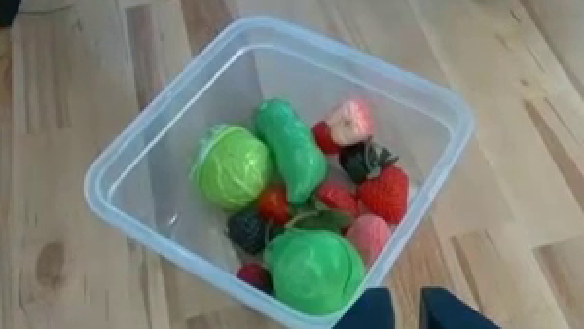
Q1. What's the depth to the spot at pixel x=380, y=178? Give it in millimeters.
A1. 388 mm

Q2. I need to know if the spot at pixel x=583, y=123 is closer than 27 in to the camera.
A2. yes

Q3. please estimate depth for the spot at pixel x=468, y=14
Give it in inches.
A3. 20.7 in

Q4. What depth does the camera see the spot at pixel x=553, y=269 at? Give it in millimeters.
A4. 381 mm

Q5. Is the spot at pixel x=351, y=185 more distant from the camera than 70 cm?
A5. no

